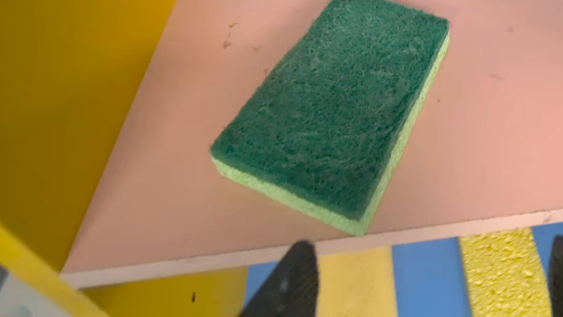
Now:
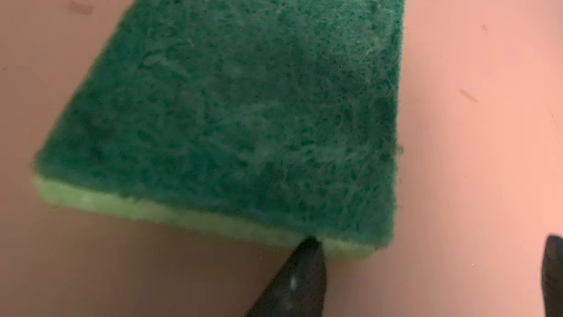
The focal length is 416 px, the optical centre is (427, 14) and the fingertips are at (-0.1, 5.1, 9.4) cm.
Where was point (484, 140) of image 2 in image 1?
[510, 102]
